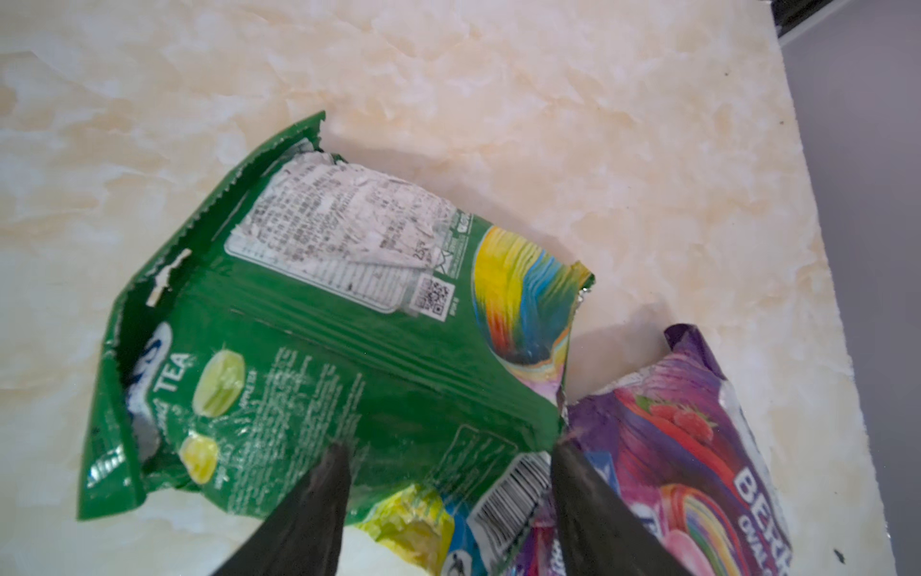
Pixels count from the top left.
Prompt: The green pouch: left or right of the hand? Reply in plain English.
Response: Pretty sure it's left.

